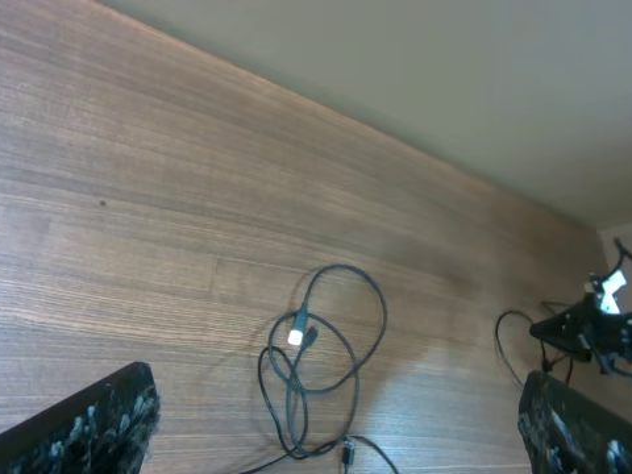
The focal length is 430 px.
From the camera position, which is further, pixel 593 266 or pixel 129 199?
pixel 593 266

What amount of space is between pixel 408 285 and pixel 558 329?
21.9 centimetres

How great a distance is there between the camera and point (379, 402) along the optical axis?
1.768 ft

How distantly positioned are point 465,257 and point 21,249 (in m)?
0.614

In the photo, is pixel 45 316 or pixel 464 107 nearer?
pixel 45 316

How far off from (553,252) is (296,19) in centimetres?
70.2

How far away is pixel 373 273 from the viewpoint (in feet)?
1.979

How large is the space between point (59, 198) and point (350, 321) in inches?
13.94

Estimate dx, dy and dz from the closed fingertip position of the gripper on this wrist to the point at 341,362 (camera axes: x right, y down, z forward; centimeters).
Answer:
(2.7, 12.3, 43.5)

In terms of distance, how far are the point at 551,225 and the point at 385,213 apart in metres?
0.490

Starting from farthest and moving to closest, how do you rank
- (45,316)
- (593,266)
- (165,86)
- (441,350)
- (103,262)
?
(593,266), (441,350), (165,86), (103,262), (45,316)

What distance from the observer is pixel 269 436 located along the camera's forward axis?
45.5 centimetres

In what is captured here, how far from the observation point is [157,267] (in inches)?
17.93

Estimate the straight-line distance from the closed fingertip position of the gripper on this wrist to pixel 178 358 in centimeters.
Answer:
38.0

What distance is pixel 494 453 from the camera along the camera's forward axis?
1.997 feet

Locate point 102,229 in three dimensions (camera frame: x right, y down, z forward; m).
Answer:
(-0.213, -0.007, 0.441)

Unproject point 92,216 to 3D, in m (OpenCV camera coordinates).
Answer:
(-0.222, -0.020, 0.441)

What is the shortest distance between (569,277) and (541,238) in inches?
4.27

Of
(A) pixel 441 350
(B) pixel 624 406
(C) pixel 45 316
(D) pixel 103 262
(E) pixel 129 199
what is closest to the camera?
(C) pixel 45 316

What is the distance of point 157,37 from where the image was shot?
0.549 meters

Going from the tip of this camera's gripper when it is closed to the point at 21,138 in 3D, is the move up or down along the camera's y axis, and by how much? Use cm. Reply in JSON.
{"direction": "up", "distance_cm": 12.9}

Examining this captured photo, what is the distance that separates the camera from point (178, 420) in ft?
1.370

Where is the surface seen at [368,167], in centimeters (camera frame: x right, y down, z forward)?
(8.3, -10.8, 66.9)

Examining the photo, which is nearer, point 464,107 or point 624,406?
point 464,107

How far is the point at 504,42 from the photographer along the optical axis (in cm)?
54.5

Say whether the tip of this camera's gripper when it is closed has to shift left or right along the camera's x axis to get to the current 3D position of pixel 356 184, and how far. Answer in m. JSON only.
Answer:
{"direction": "right", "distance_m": 0.056}

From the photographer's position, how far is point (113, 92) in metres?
0.496
